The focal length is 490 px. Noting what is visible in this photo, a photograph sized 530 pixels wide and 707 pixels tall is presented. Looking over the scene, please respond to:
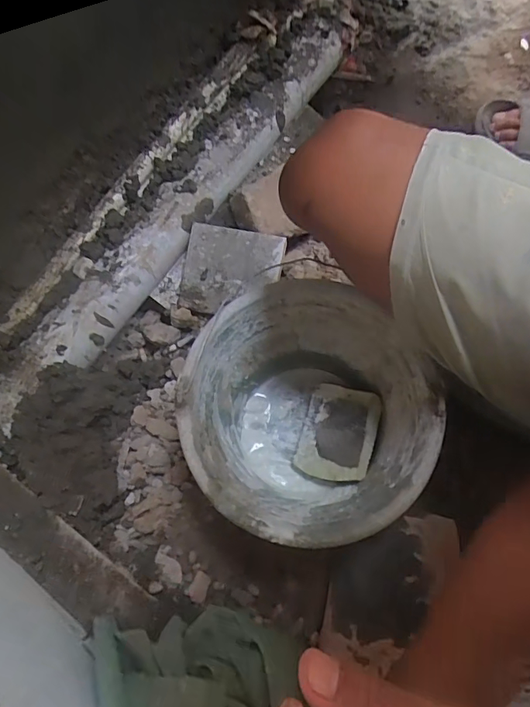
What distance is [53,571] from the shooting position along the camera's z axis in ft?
1.74

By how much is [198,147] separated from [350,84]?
13.23 inches

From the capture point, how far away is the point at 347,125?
359mm

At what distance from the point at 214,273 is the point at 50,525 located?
37.4cm

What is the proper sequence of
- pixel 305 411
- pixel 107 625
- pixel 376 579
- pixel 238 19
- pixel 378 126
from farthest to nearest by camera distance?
pixel 238 19, pixel 305 411, pixel 376 579, pixel 107 625, pixel 378 126

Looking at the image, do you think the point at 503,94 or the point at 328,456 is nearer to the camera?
the point at 328,456

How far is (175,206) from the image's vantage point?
0.68 m

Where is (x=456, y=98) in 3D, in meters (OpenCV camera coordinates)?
(0.307, -0.409, 0.781)

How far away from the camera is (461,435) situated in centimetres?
58.1

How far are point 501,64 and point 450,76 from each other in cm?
11.4

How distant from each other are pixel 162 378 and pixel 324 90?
0.58 metres

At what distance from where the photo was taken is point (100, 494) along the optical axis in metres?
0.56

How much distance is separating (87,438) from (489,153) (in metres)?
0.54

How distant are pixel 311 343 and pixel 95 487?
1.009 ft

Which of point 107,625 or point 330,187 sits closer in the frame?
point 330,187

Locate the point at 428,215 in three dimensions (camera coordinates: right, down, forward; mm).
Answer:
(115, -98, 344)

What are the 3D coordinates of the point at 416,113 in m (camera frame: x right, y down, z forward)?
(0.247, -0.391, 0.793)

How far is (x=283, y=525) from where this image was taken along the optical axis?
0.44 meters

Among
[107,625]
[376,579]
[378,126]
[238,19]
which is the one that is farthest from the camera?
[238,19]

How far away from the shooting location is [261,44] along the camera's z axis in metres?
0.74

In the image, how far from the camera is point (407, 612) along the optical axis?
515mm

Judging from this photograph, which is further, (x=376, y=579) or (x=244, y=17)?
(x=244, y=17)

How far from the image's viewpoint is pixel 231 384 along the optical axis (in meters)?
0.57
